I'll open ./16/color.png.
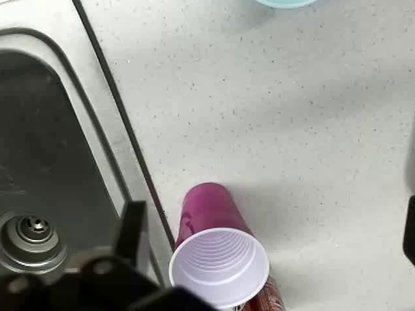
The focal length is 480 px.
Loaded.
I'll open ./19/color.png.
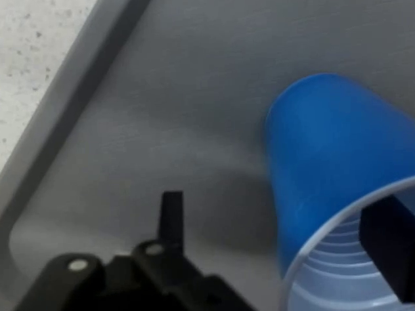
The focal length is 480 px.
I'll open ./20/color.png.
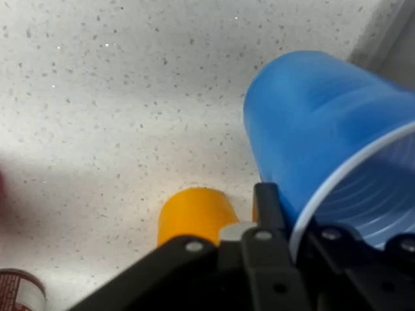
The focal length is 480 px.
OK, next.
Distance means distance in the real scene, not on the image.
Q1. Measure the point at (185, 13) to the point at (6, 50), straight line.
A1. 10.7 centimeters.

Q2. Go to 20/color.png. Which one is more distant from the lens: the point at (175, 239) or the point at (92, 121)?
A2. The point at (92, 121).

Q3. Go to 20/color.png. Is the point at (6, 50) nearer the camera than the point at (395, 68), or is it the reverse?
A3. The point at (6, 50).

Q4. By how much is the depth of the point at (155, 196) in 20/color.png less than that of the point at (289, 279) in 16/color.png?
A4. 25.6 centimeters.

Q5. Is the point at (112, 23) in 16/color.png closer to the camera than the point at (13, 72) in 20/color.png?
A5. Nope.

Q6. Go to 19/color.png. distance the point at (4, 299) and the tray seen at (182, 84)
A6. 16.6 centimeters.

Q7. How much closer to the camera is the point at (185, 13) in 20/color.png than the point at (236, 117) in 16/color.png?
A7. 22.2 centimeters.

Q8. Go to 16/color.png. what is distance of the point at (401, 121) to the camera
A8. 52.4 centimeters.

